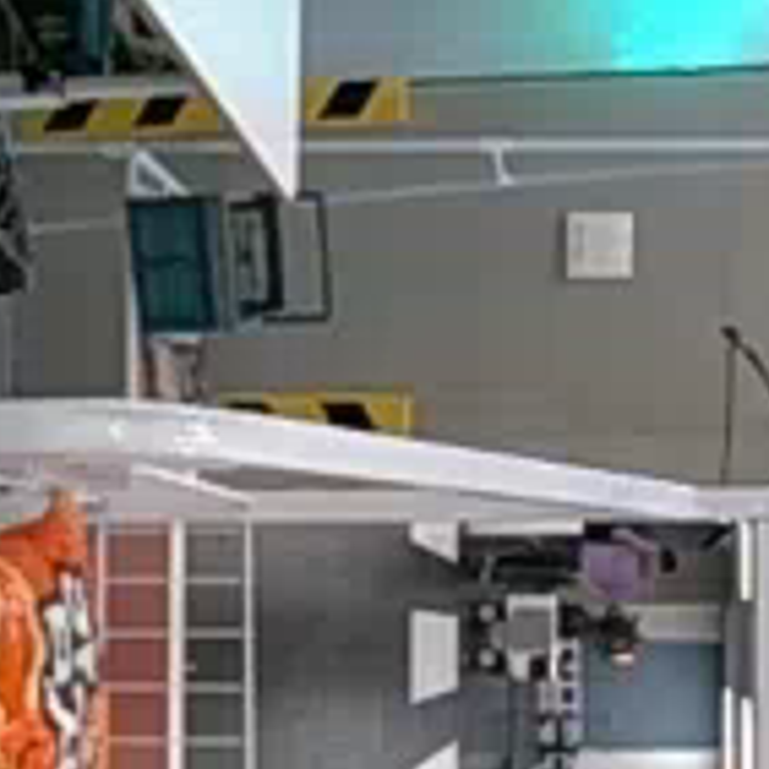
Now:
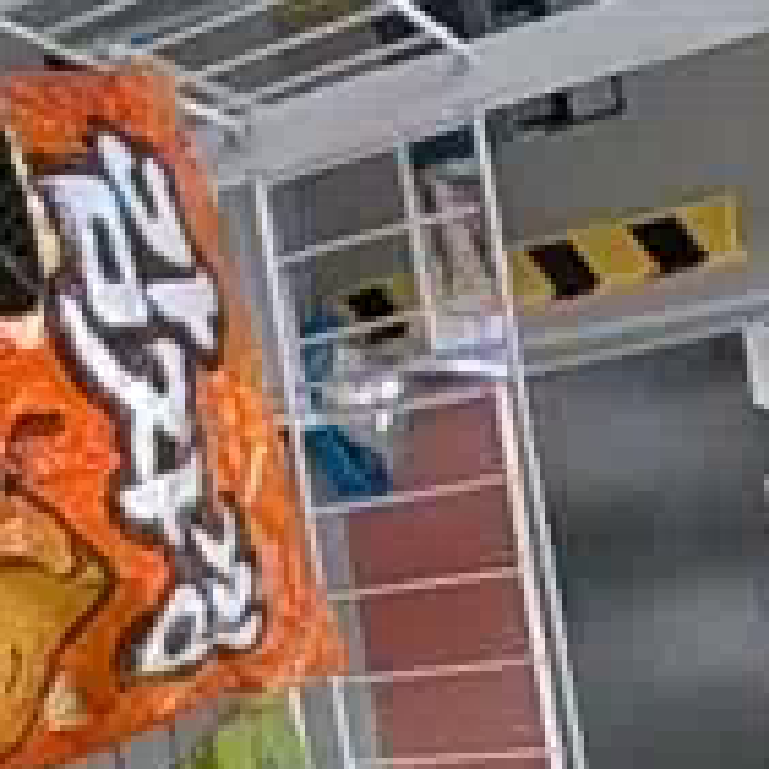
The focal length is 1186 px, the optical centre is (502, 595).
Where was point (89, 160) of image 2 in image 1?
[57, 590]
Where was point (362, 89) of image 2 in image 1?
[181, 496]
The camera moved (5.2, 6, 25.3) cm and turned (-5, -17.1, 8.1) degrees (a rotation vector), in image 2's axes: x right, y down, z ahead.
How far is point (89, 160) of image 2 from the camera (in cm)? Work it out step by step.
In image 1: (57, 590)
Lens distortion: small
Without the rotation = (57, 590) rotated by (5, 17.1, -8.1) degrees = (425, 524)
Parallax in y = 524 - 160 = 364 px
Pixels from centre = 524 - 595 = -71 px
Depth = (focal length * move down - pixels from centre * move ahead) / parallax = (1186 * 6 - (-71) * 25.3) / 364 = (7116 - (-1796.3)) / 364 = 8912.3 / 364 = 24.5 cm
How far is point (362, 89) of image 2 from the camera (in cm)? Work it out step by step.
In image 1: (181, 496)
Lens distortion: small
Without the rotation = (181, 496) rotated by (5, 17.1, -8.1) degrees = (523, 416)
Parallax in y = 416 - 89 = 327 px
Pixels from centre = 416 - 595 = -179 px
Depth = (focal length * move down - pixels from centre * move ahead) / parallax = (1186 * 6 - (-179) * 25.3) / 327 = (7116 - (-4528.7)) / 327 = 11644.7 / 327 = 35.6 cm
